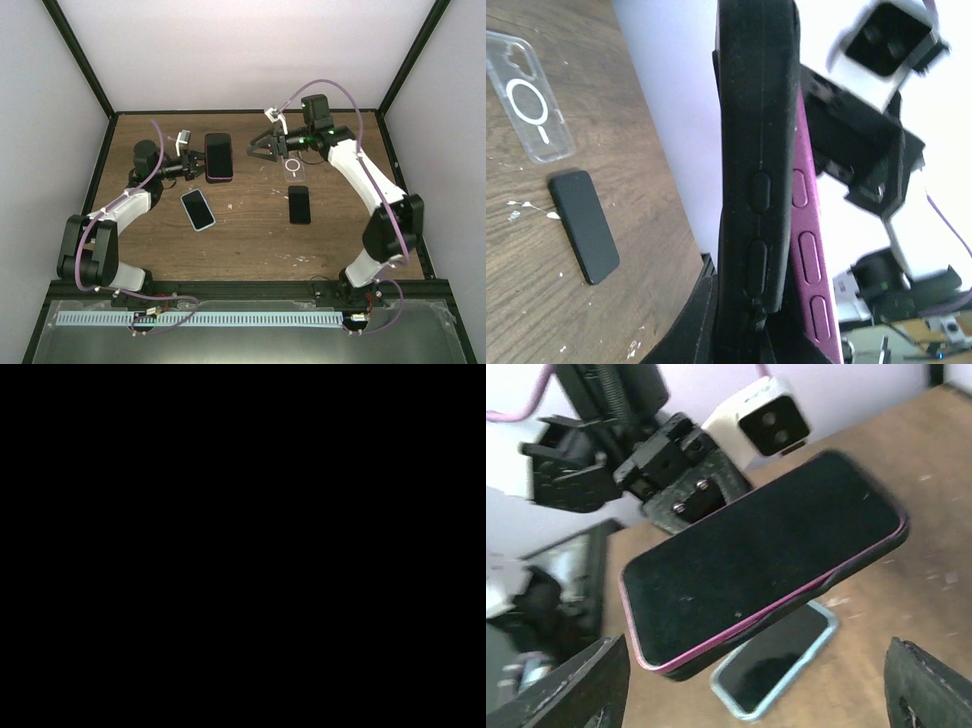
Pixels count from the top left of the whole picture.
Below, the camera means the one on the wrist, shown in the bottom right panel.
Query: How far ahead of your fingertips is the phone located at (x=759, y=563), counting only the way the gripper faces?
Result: 9.2 centimeters
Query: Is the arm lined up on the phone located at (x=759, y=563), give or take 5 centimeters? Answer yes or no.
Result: yes
